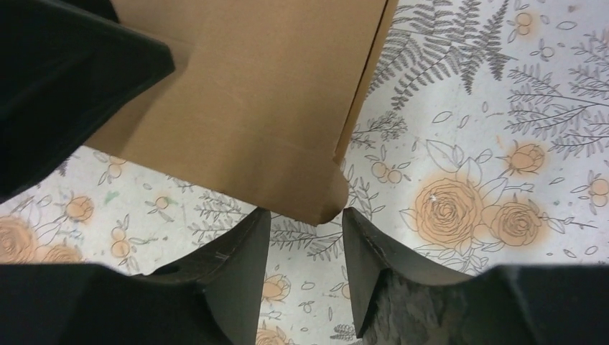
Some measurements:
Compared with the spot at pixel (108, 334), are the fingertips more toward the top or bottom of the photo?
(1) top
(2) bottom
(1)
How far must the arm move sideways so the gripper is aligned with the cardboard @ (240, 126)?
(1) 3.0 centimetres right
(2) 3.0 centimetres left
(2)
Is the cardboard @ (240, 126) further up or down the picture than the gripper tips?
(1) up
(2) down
(1)
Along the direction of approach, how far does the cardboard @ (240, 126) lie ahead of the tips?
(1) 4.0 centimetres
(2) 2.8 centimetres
(2)
